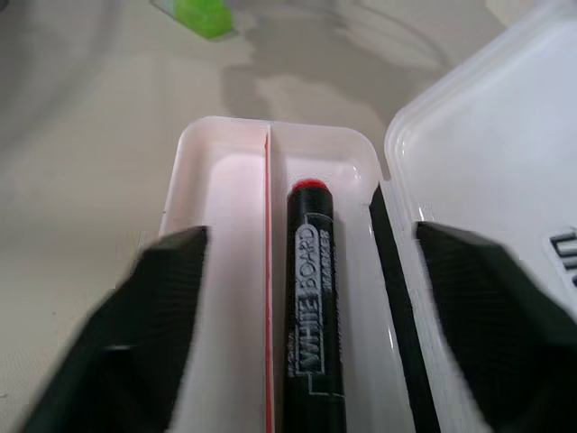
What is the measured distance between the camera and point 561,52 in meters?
0.115

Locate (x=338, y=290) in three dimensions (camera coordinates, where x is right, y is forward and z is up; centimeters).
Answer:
(2.3, 15.0, -3.1)

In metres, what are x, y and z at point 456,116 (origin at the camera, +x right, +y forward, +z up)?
(0.070, 0.144, 0.040)

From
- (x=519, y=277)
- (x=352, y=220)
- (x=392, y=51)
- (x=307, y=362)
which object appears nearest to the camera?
(x=519, y=277)

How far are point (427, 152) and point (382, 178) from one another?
0.026 meters

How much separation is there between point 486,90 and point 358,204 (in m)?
0.072

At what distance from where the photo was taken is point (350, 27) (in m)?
0.281

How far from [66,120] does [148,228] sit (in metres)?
0.089

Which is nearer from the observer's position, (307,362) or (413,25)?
(307,362)

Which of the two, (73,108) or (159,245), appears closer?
(159,245)

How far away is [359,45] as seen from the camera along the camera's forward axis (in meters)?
0.264

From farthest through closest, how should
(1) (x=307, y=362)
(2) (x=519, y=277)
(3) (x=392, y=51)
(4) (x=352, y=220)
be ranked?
(3) (x=392, y=51) → (4) (x=352, y=220) → (1) (x=307, y=362) → (2) (x=519, y=277)

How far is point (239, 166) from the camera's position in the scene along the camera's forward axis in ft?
0.587

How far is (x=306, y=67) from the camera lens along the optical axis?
237 mm

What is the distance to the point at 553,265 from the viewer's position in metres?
0.102

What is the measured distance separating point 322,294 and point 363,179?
76mm

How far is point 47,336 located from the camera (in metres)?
0.120

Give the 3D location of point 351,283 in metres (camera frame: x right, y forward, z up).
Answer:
(0.029, 0.153, -0.029)

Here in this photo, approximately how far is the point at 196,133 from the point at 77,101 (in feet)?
0.250

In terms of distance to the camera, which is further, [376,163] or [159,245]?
[376,163]

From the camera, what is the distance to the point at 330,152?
0.190 metres

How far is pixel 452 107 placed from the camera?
147 mm

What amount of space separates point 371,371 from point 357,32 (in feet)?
0.813
